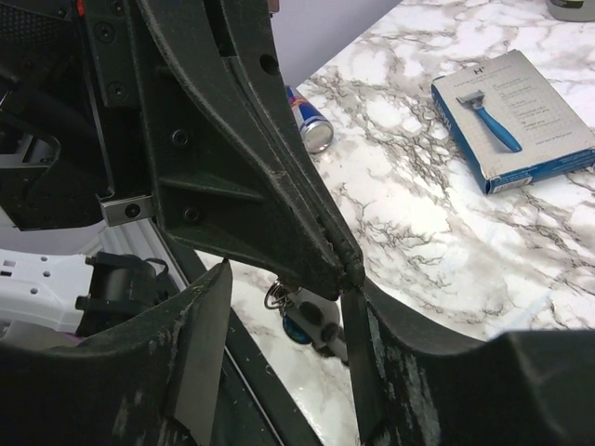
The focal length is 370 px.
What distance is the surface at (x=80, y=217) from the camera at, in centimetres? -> 23.4 cm.
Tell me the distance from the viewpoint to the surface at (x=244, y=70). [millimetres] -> 121 mm.
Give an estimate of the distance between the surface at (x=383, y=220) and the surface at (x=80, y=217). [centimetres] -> 32.5 cm.
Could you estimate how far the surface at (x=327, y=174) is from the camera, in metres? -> 0.524 m.
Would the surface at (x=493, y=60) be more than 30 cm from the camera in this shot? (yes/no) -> Yes.
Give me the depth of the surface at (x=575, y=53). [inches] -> 18.9 in.
